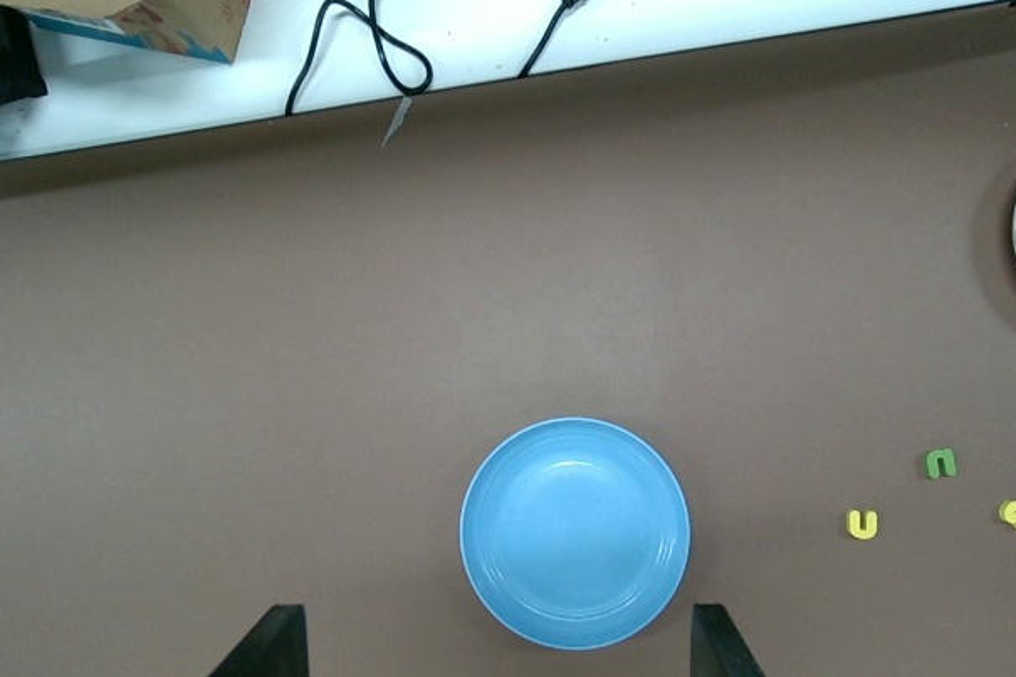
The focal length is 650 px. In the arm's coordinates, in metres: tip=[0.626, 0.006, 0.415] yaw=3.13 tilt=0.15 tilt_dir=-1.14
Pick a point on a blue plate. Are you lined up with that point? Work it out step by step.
Blue plate: at (576, 523)
Going straight down, the gripper lands at: (564, 464)
Gap right in the picture: about 0.010 m
Gap up in the picture: about -0.052 m
Picture right, in the arm's axes = (cos(yaw), sin(yaw)) = (cos(3.13), sin(3.13)) = (-1.000, 0.012)
Picture up, in the arm's axes = (-sin(yaw), cos(yaw)) = (-0.012, -1.000)
Move = gap right * picture right + gap up * picture up = 0.010 * (-1.000, 0.012) + (-0.052) * (-0.012, -1.000) = (-0.009, 0.052) m
Target = tip + move = (0.626, 0.006) + (-0.009, 0.052) = (0.617, 0.058) m
Distance to move = sqrt((-0.009)^2 + 0.052^2) = 0.053 m
Lined up (within 0.02 m)? 0.053 >= 0.02, so no
